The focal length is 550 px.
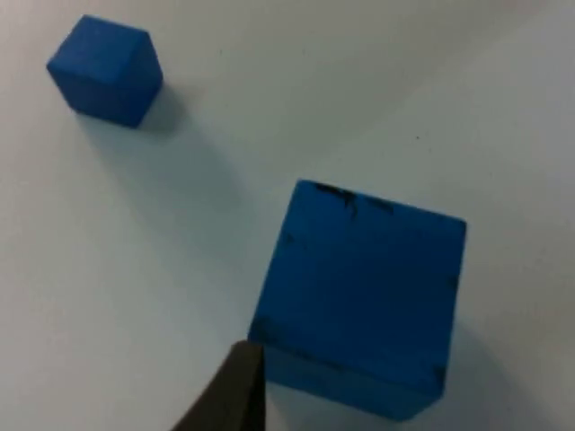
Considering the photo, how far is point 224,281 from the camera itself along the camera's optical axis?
19.6 cm

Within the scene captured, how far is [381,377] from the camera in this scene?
133mm

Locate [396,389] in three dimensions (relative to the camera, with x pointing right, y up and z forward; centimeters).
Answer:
(2.7, -4.0, 13.7)

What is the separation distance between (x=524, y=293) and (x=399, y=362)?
8.2cm

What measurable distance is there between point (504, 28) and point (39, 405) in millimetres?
242

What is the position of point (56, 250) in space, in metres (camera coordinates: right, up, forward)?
(-0.084, -0.007, 0.201)

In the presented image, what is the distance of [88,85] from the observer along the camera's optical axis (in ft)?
0.687

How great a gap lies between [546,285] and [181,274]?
13.0cm

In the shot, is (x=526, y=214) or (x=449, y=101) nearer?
(x=526, y=214)

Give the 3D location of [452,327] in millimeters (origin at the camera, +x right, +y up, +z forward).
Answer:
(42, -24, 139)

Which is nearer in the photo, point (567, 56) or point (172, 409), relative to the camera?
point (172, 409)

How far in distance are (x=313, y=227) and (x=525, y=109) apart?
0.431 feet

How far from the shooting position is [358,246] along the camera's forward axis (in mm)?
147

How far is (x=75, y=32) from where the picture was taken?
21.0 cm

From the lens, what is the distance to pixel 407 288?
0.468ft

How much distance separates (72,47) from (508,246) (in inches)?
7.04

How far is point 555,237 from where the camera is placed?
203 millimetres

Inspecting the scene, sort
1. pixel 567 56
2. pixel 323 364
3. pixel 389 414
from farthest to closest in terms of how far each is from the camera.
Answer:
pixel 567 56 > pixel 389 414 > pixel 323 364

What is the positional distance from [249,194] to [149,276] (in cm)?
4.8

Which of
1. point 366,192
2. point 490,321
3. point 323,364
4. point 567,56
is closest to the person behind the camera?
point 323,364

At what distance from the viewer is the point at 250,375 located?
0.096 m

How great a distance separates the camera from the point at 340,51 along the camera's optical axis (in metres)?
0.243

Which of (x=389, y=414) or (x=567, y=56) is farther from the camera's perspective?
(x=567, y=56)
